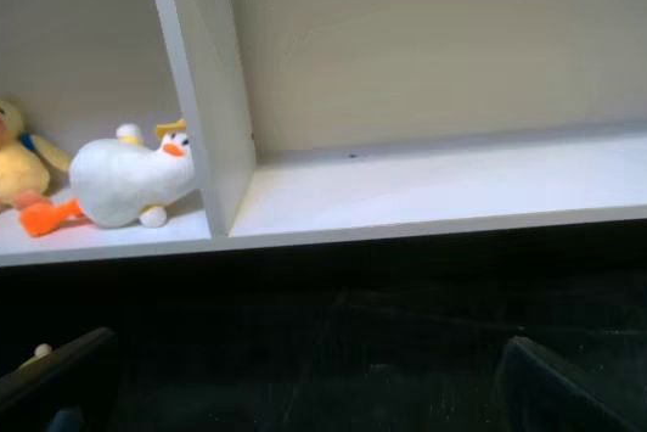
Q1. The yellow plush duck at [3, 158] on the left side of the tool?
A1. Yes

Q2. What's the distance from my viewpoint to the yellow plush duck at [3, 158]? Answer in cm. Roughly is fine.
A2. 40

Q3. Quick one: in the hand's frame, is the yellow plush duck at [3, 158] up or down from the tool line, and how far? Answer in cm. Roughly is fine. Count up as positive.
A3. -6

